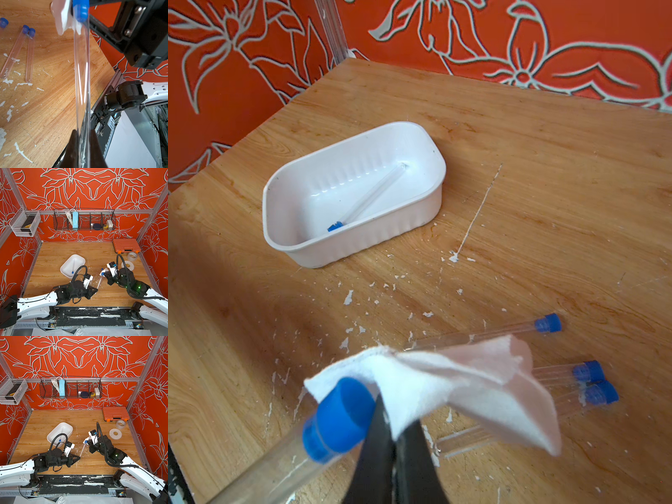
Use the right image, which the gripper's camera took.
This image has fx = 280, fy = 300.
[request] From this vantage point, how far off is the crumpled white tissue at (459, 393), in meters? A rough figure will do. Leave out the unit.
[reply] 0.09
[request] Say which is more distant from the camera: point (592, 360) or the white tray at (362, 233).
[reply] white tray at (362, 233)
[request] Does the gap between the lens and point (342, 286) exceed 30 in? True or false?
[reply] False
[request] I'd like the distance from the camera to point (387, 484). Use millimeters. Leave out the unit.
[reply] 63
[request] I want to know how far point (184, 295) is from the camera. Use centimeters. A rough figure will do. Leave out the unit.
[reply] 39
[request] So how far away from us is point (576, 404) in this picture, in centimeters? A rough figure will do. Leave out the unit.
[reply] 27
